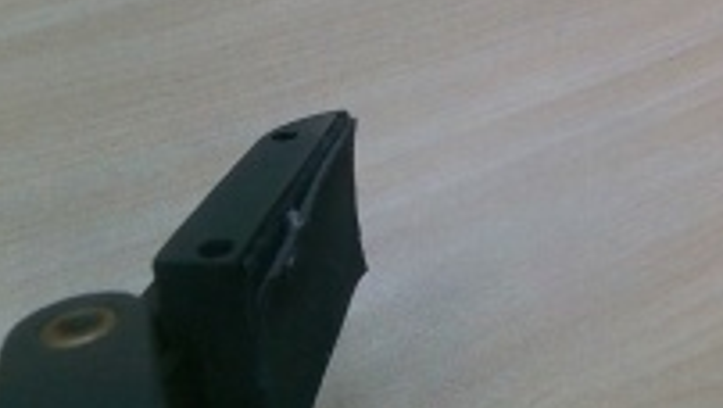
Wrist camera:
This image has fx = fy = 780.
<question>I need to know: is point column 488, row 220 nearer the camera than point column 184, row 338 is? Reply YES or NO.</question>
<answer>NO</answer>
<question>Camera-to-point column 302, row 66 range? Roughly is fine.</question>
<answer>Around 0.18 m</answer>
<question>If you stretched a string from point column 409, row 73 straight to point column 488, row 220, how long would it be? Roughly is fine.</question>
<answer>Around 0.04 m</answer>
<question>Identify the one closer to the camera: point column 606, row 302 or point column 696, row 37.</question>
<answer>Point column 606, row 302</answer>
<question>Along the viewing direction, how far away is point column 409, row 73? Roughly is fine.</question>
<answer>Around 0.18 m</answer>
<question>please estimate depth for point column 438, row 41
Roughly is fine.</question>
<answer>Around 0.19 m</answer>
